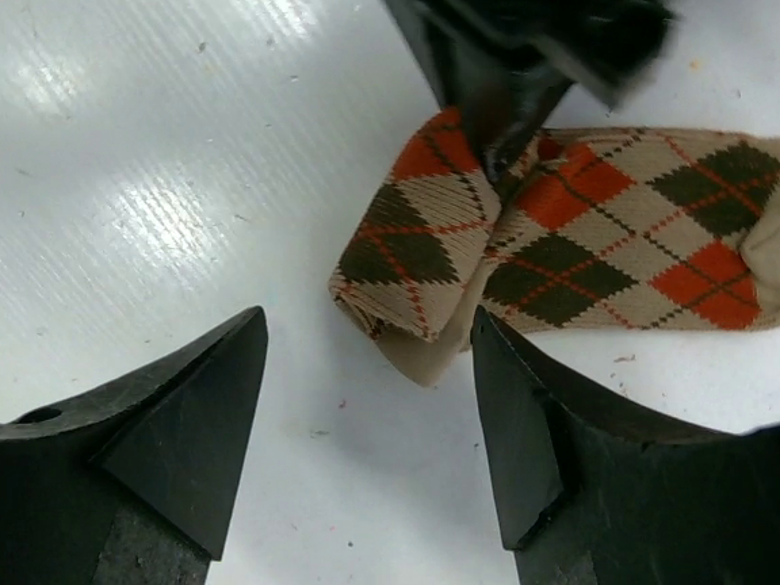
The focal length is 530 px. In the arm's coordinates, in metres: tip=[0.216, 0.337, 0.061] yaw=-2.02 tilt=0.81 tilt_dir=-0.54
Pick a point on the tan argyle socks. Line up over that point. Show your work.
Tan argyle socks: pixel (592, 233)
Where the gripper would land: (364, 309)
Offset right in the picture ≈ 0.085 m
Offset up in the picture ≈ 0.023 m
Picture right, in the arm's axes = (cos(yaw), sin(yaw)) = (cos(-2.02), sin(-2.02)) = (-0.434, -0.901)
Picture up, in the arm's axes = (-sin(yaw), cos(yaw)) = (0.901, -0.434)
Move = offset right · picture right + offset up · picture up = 0.085 · (-0.434, -0.901) + 0.023 · (0.901, -0.434) = (-0.016, -0.087) m
Target = tip + move = (0.216, 0.337) + (-0.016, -0.087) = (0.200, 0.250) m
Distance to move = √((-0.016)² + (-0.087)²) = 0.088 m
Lined up to begin with (within 0.02 m)? 0.088 ≥ 0.02, so no
